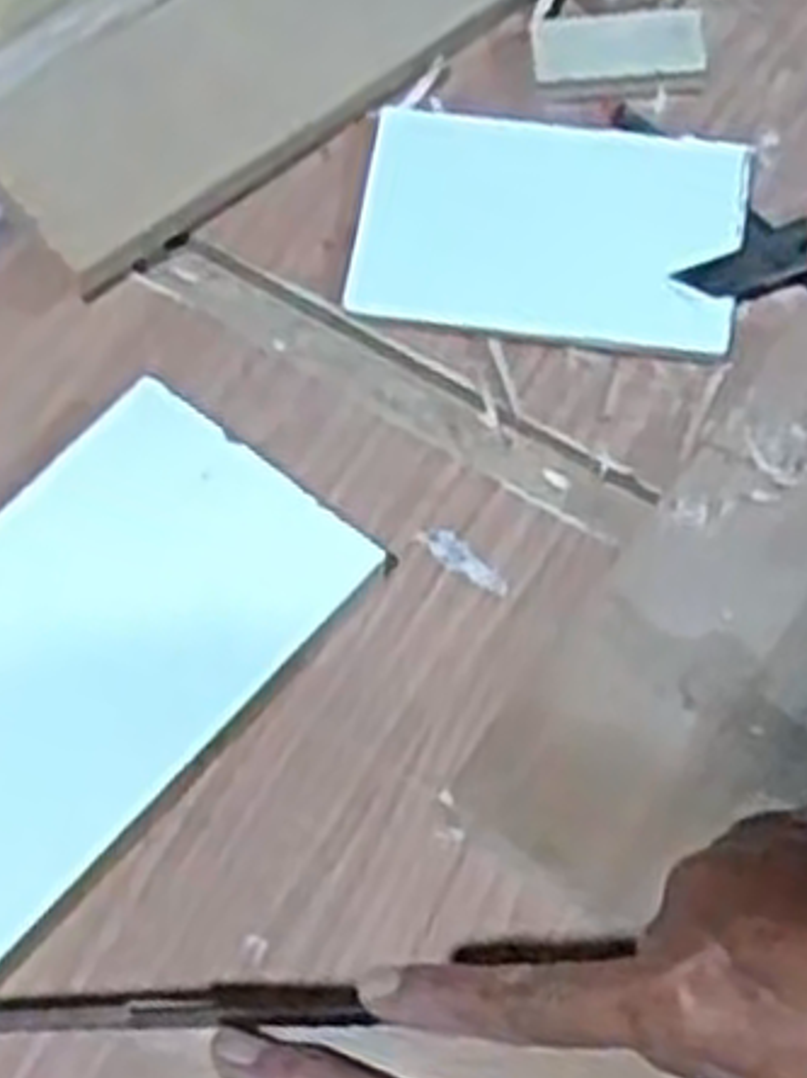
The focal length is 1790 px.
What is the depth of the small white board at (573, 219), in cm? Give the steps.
Edges: (360, 206), (739, 250)
Actual span ≈ 12.4 cm
Apparent span = √((739 - 360)² + (250 - 206)²) = 382 px
Distance = focal length · actual span / apparent span = 1790 · 12.4 / 382 = 58.1 cm
